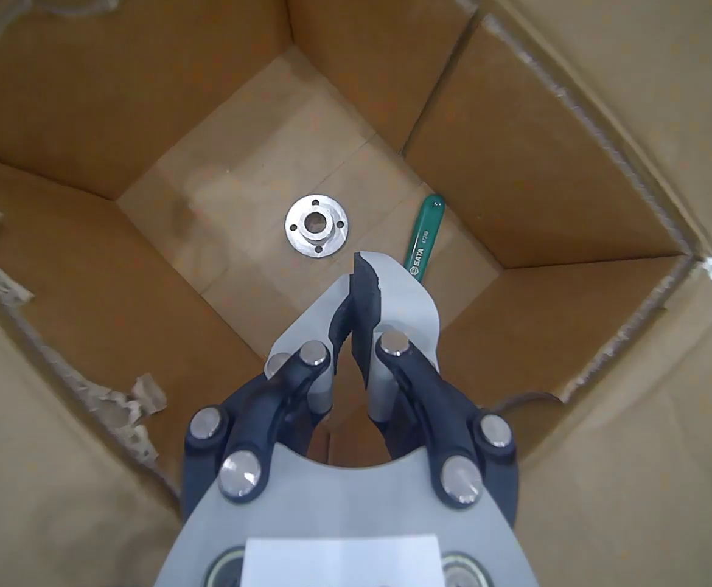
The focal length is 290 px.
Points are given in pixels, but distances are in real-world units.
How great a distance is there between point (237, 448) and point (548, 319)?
174mm

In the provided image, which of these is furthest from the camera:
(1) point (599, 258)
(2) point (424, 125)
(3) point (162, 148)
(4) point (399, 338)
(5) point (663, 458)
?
(3) point (162, 148)

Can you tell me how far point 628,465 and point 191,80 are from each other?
1.160ft

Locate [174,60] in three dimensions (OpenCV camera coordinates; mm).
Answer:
(-130, -165, 189)

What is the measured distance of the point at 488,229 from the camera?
241mm

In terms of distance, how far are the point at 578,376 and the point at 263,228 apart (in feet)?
0.814

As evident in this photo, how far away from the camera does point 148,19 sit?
154 mm

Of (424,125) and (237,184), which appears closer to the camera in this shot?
(424,125)

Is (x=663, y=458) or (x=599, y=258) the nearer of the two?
(x=663, y=458)

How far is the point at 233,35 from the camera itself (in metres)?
0.204

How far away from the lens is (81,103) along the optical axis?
16.6cm

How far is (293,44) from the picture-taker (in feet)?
0.834

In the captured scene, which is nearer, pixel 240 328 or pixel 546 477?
pixel 546 477

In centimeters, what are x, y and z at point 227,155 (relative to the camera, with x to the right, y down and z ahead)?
(-11.9, -12.6, 25.7)

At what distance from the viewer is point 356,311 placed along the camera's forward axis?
11.5 centimetres

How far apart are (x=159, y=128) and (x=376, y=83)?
18.1 centimetres

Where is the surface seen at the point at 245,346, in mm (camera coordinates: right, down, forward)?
(-100, 47, 264)

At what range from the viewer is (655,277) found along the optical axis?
126mm

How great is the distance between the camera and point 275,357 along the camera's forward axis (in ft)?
0.288

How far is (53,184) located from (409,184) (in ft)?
0.908

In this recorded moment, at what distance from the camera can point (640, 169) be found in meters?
0.112

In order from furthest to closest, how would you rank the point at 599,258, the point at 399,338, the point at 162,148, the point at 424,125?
the point at 162,148 > the point at 424,125 > the point at 599,258 > the point at 399,338

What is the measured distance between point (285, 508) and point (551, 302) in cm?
18.6
